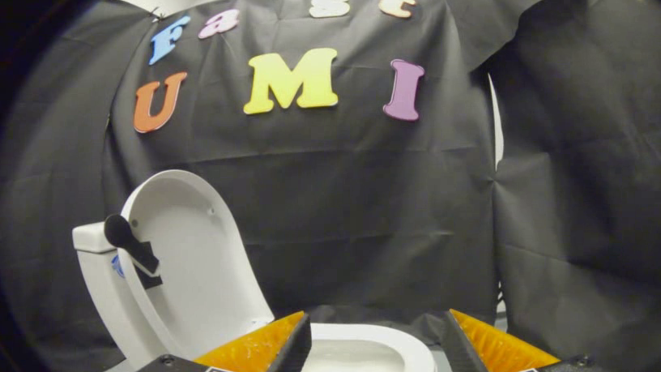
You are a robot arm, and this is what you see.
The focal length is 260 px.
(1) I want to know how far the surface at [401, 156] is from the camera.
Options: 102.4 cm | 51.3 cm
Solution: 102.4 cm
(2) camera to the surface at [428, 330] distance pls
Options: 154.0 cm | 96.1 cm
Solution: 96.1 cm
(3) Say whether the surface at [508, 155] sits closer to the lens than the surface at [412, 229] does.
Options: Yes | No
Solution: Yes
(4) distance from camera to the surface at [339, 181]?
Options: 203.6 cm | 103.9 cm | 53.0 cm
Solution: 103.9 cm
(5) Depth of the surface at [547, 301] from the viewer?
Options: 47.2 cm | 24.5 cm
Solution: 47.2 cm
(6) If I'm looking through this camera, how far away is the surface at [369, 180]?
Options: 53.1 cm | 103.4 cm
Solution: 103.4 cm
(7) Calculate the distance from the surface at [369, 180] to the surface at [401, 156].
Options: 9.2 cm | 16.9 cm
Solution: 16.9 cm
